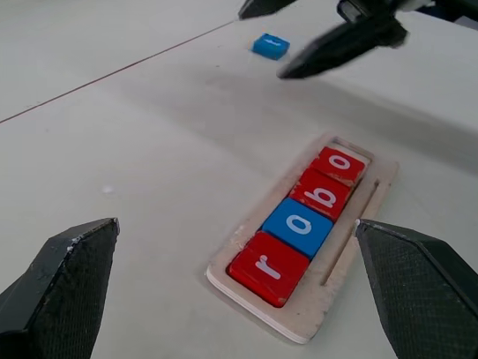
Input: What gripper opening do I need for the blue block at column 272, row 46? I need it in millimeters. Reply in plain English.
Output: The width of the blue block at column 272, row 46 is 35 mm.
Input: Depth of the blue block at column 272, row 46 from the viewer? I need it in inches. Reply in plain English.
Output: The blue block at column 272, row 46 is at a depth of 13.7 in.
